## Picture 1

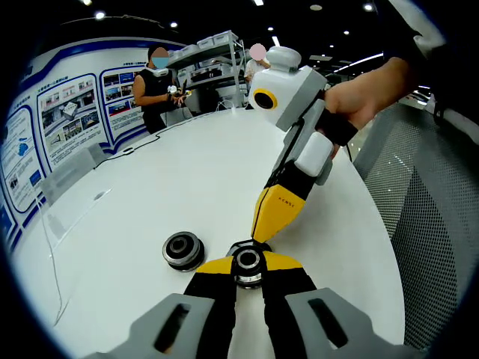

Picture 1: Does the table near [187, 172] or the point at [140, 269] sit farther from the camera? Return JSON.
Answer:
{"estimate": "table near [187, 172]"}
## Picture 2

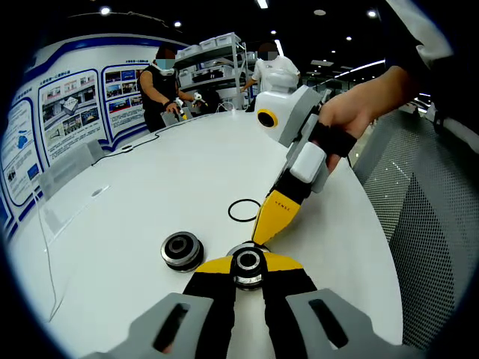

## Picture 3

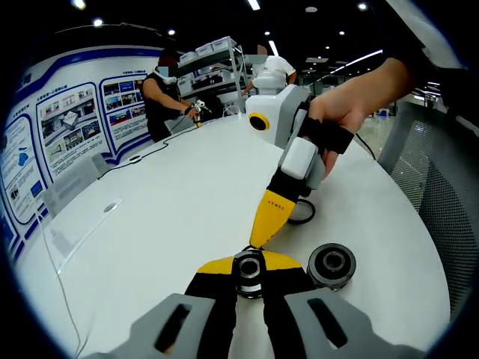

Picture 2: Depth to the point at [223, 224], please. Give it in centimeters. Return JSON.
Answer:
{"estimate_cm": 18.5}
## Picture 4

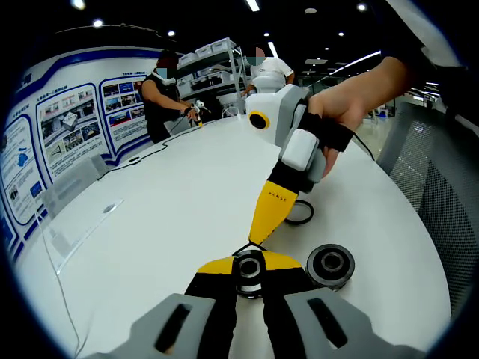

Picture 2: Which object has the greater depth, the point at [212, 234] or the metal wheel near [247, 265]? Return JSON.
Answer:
{"estimate": "point at [212, 234]"}
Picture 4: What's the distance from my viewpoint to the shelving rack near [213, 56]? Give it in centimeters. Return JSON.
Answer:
{"estimate_cm": 173.2}
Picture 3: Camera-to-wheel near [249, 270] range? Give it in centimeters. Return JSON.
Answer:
{"estimate_cm": 11.0}
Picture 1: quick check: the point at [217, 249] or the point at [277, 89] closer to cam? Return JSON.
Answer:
{"estimate": "point at [277, 89]"}
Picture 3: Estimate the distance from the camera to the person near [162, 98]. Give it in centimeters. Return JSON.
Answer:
{"estimate_cm": 92.6}
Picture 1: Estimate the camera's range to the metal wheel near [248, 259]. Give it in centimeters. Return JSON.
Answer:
{"estimate_cm": 12.1}
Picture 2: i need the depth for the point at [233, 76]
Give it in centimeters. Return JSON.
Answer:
{"estimate_cm": 183.6}
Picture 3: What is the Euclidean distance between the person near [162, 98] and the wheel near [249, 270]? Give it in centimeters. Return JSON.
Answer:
{"estimate_cm": 123.1}
